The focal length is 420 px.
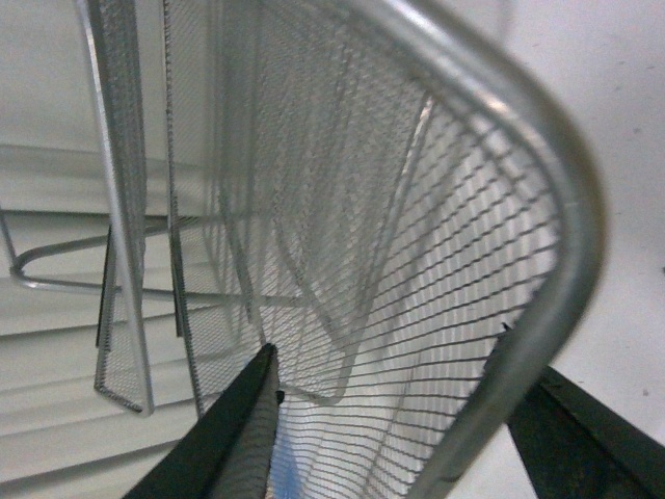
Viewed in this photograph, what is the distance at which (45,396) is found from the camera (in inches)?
23.74

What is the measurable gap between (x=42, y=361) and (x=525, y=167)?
652mm

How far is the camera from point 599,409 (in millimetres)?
74

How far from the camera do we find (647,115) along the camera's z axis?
129mm

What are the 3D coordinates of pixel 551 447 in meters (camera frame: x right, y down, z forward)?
(0.042, 0.037, 0.078)

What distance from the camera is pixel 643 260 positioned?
133mm

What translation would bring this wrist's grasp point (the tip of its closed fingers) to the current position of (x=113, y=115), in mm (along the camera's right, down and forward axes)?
(-83, -70, 40)

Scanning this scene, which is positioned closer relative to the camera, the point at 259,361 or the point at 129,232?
the point at 259,361

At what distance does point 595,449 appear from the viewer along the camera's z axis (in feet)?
0.219

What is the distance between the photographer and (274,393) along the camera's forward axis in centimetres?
9.4

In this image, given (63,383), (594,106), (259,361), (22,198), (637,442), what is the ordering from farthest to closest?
(63,383), (22,198), (594,106), (259,361), (637,442)

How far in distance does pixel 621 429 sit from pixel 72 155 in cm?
49.7

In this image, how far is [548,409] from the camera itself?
7.8cm

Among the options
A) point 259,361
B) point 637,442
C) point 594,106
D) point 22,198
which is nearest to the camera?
point 637,442

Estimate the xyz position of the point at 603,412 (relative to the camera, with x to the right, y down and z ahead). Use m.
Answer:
(0.049, 0.028, 0.074)

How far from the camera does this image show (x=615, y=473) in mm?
63

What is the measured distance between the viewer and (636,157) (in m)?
0.133

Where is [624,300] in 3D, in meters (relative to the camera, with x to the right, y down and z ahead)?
(0.098, 0.016, 0.138)

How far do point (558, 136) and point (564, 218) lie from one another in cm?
2.6

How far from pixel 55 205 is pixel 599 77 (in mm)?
493

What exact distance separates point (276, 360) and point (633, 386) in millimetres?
121

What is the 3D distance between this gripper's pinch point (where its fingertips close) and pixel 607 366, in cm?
10.1

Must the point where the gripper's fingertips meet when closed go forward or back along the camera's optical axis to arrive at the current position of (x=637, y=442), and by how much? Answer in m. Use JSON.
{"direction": "back", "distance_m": 0.034}

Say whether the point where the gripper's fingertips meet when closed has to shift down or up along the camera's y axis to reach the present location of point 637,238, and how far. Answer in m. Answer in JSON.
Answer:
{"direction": "up", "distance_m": 0.028}

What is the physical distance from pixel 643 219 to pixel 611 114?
3.7cm

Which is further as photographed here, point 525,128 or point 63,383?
point 63,383

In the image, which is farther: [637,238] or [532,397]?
[637,238]
